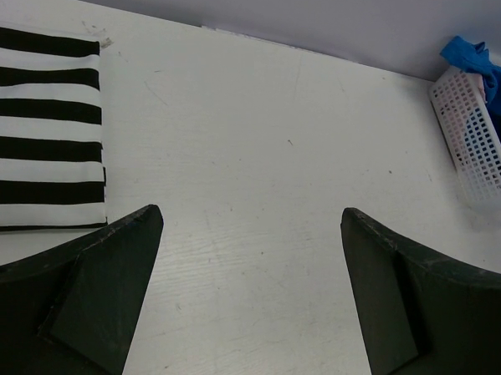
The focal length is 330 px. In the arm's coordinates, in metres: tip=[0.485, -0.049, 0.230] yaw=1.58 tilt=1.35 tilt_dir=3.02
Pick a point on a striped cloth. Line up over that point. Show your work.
Striped cloth: at (51, 114)
Where the gripper would land: (146, 274)
Gap right in the image ≈ -0.111 m
Gap up in the image ≈ 0.128 m
Image right, in the arm's axes = (cos(yaw), sin(yaw)) = (cos(1.58), sin(1.58)) = (-0.009, 1.000)
Image up, in the arm's axes = (-sin(yaw), cos(yaw)) = (-1.000, -0.009)
Move = gap right · image right + gap up · image up = -0.111 · (-0.009, 1.000) + 0.128 · (-1.000, -0.009) = (-0.127, -0.112) m
New position = tip + move = (0.485, -0.049) + (-0.127, -0.112) = (0.358, -0.161) m
Length of the move = √((-0.127)² + (-0.112)²) = 0.169 m
Already lined up (within 0.02 m)? 0.169 ≥ 0.02, so no
